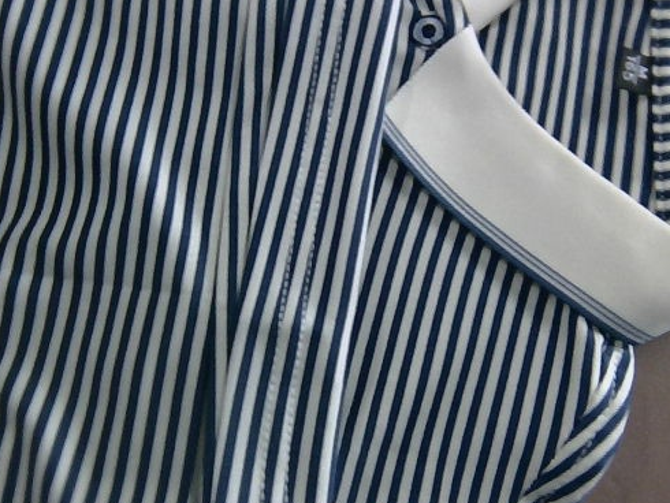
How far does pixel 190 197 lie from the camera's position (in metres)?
0.200

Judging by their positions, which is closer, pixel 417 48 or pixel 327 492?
pixel 327 492

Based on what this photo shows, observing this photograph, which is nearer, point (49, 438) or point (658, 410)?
point (49, 438)

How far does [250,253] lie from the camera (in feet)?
0.637

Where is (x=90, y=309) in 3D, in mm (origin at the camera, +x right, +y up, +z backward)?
(-74, -18, -191)

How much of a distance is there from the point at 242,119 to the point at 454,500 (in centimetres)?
13.6

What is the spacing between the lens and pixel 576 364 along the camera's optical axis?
0.191m

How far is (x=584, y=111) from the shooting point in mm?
217

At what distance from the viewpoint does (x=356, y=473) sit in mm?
187

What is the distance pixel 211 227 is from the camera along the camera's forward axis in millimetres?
199

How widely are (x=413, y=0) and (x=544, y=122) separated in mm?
62

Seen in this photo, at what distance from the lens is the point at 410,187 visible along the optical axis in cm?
20.8

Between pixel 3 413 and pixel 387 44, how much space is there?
0.163 metres

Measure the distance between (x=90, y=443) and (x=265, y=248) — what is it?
0.076 metres

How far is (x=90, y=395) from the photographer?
185 millimetres

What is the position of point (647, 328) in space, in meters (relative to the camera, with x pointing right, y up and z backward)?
(0.097, -0.024, -0.196)

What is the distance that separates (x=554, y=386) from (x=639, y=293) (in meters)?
0.039

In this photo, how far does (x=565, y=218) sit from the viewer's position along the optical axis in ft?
0.657

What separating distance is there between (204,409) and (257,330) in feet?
0.092

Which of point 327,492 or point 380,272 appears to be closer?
point 327,492

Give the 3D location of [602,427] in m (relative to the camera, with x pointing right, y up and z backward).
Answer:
(0.079, -0.052, -0.187)
